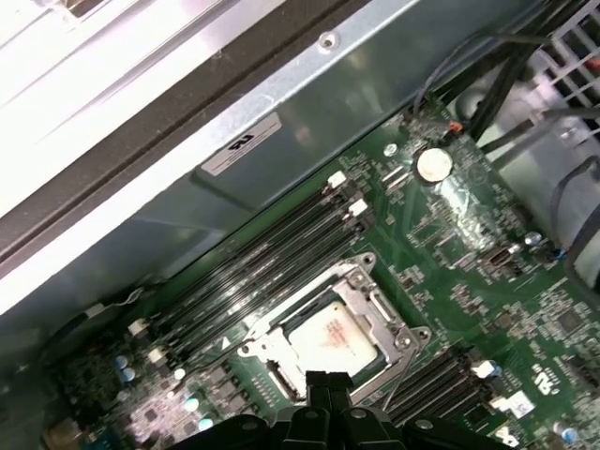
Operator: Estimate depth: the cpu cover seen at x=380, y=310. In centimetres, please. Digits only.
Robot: 22.0
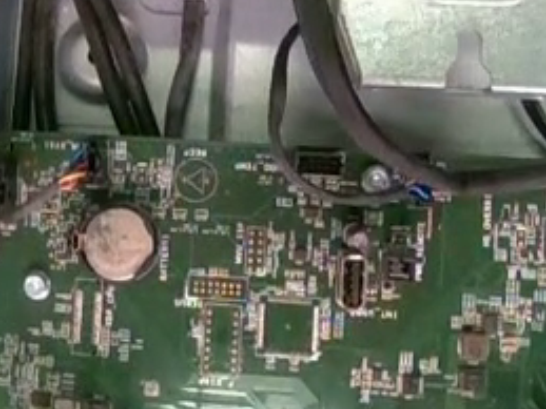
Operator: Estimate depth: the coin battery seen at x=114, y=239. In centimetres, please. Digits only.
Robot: 23.1
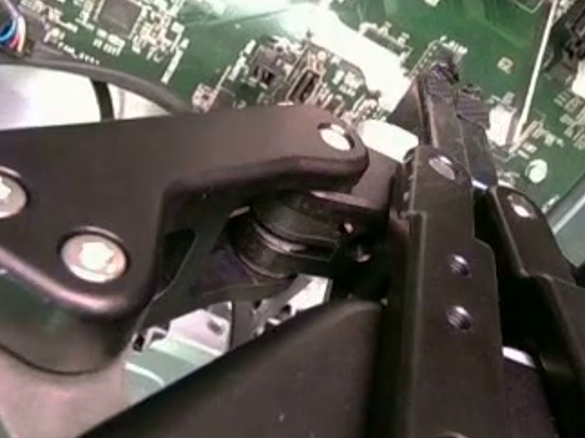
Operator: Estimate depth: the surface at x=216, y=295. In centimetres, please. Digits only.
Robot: 10.9
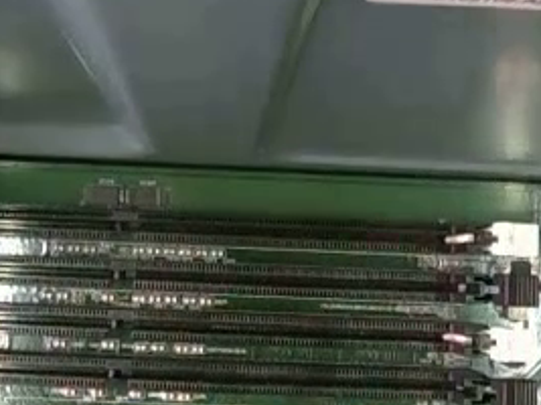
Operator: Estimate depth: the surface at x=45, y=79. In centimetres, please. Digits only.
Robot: 11.7
